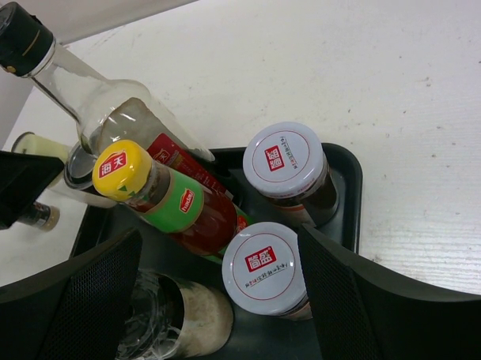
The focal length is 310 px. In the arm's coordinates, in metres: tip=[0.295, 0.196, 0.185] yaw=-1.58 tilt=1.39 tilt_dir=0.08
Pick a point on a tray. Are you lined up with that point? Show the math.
Tray: pixel (265, 346)
Going straight down, the gripper lands at: (269, 266)
Gap right in the picture: about -0.042 m
Gap up in the picture: about -0.045 m
Picture right, in the arm's axes = (cos(yaw), sin(yaw)) = (cos(-1.58), sin(-1.58)) = (-0.009, -1.000)
Picture up, in the arm's axes = (-sin(yaw), cos(yaw)) = (1.000, -0.009)
Move = gap right * picture right + gap up * picture up = -0.042 * (-0.009, -1.000) + (-0.045) * (1.000, -0.009) = (-0.045, 0.042) m
New position = tip + move = (0.295, 0.196) + (-0.045, 0.042) = (0.250, 0.238) m
Length of the move = sqrt((-0.045)^2 + 0.042^2) = 0.062 m
Lined up (within 0.02 m)? 0.062 >= 0.02, so no
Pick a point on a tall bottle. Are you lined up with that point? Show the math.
Tall bottle: pixel (112, 110)
Going straight down, the gripper lands at: (269, 266)
Gap right in the picture: about -0.068 m
Gap up in the picture: about 0.088 m
Picture right, in the arm's axes = (cos(yaw), sin(yaw)) = (cos(-1.58), sin(-1.58)) = (-0.009, -1.000)
Picture up, in the arm's axes = (-sin(yaw), cos(yaw)) = (1.000, -0.009)
Move = gap right * picture right + gap up * picture up = -0.068 * (-0.009, -1.000) + 0.088 * (1.000, -0.009) = (0.089, 0.067) m
New position = tip + move = (0.295, 0.196) + (0.089, 0.067) = (0.384, 0.263) m
Length of the move = sqrt(0.089^2 + 0.067^2) = 0.111 m
Lined up (within 0.02 m)? 0.111 >= 0.02, so no
